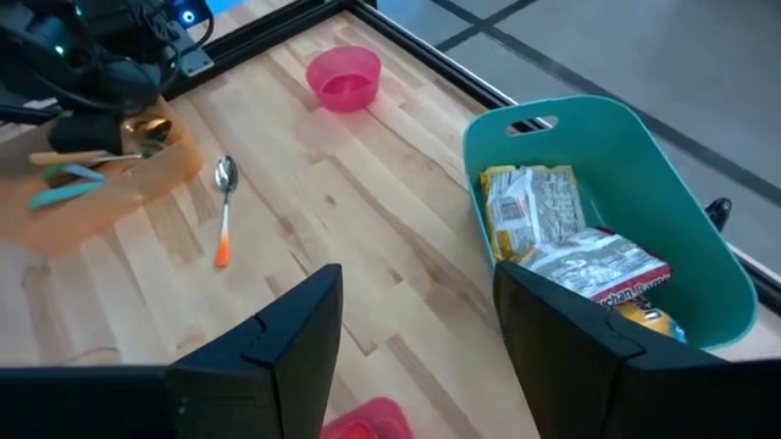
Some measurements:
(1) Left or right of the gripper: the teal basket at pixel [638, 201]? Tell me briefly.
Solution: I'd say right.
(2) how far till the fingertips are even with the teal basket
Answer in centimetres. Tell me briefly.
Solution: About 31.0 cm along the axis.
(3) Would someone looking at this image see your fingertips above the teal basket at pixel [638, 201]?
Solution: No.
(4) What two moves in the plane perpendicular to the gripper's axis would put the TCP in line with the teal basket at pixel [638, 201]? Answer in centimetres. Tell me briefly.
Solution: Go 25.8 cm to the right and 7.9 cm down.
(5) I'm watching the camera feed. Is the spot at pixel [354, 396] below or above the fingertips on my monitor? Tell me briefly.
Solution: The spot at pixel [354, 396] appears below the fingertips in the shot.
